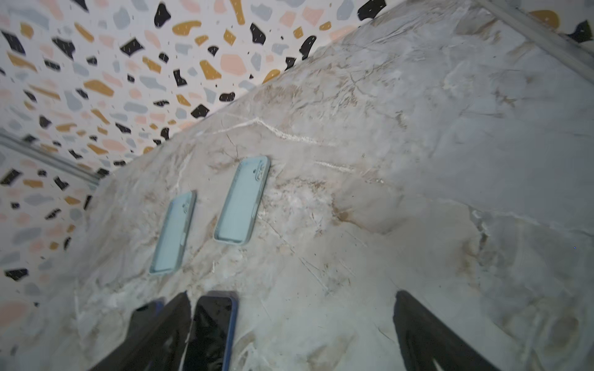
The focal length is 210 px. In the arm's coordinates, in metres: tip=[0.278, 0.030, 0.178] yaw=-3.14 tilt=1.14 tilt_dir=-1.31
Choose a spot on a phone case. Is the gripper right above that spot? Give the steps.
Phone case: pixel (234, 227)
Spot straight below the gripper: (367, 323)
Offset right in the image ≈ -0.188 m
Offset up in the image ≈ 0.128 m
Image right, in the arm's axes = (cos(yaw), sin(yaw)) = (cos(-3.14), sin(-3.14)) = (-1.000, -0.002)
Image up, in the arm's axes = (-sin(yaw), cos(yaw)) = (0.002, -1.000)
Move = offset right × image right + offset up × image up = -0.188 × (-1.000, -0.002) + 0.128 × (0.002, -1.000) = (0.188, -0.128) m
Goal = tip + move = (0.278, 0.030) + (0.188, -0.128) = (0.466, -0.098) m
Length of the move = √(0.188² + (-0.128)²) = 0.227 m
Lined up (within 0.02 m)? 0.227 ≥ 0.02, so no
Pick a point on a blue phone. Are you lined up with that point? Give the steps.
Blue phone: pixel (215, 313)
Spot straight below the gripper: (367, 323)
Offset right in the image ≈ -0.194 m
Offset up in the image ≈ 0.013 m
Image right, in the arm's axes = (cos(yaw), sin(yaw)) = (cos(-3.14), sin(-3.14)) = (-1.000, -0.002)
Image up, in the arm's axes = (-sin(yaw), cos(yaw)) = (0.002, -1.000)
Move = offset right × image right + offset up × image up = -0.194 × (-1.000, -0.002) + 0.013 × (0.002, -1.000) = (0.194, -0.013) m
Goal = tip + move = (0.278, 0.030) + (0.194, -0.013) = (0.472, 0.017) m
Length of the move = √(0.194² + (-0.013)²) = 0.194 m
Lined up (within 0.02 m)? 0.194 ≥ 0.02, so no
